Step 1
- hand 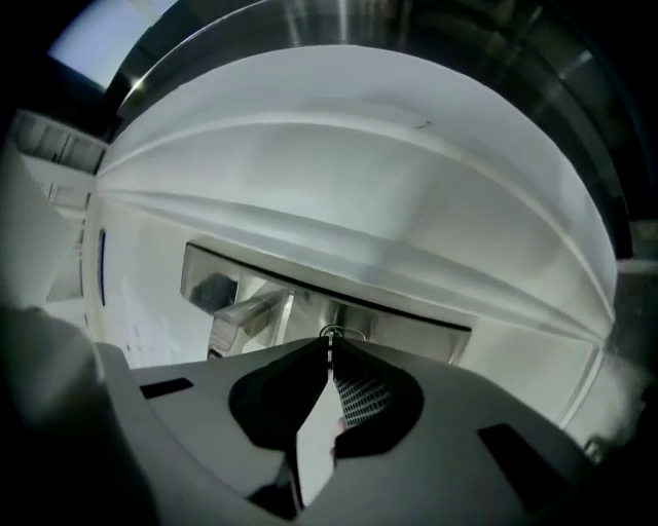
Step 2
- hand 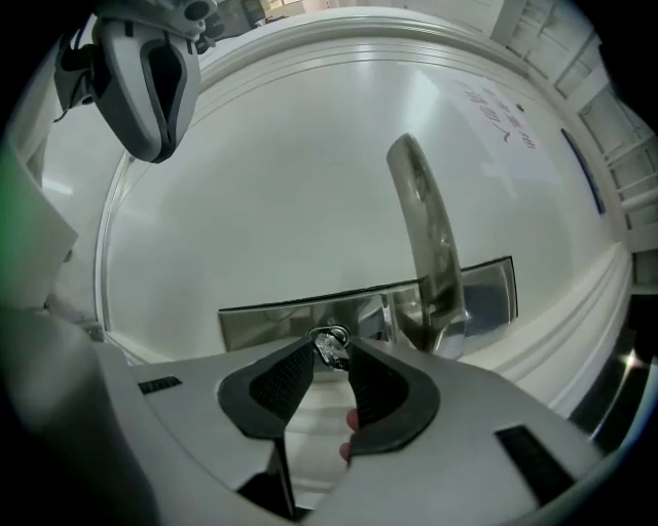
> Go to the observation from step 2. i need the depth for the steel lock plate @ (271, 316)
13.9 centimeters
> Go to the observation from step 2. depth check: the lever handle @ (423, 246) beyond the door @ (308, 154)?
No
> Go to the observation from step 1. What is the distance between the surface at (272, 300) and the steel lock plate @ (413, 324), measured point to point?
12.2 centimeters
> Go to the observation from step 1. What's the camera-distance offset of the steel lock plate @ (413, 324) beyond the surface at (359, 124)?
4.0 centimeters
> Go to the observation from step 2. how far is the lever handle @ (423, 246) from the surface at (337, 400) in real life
13.3 centimeters
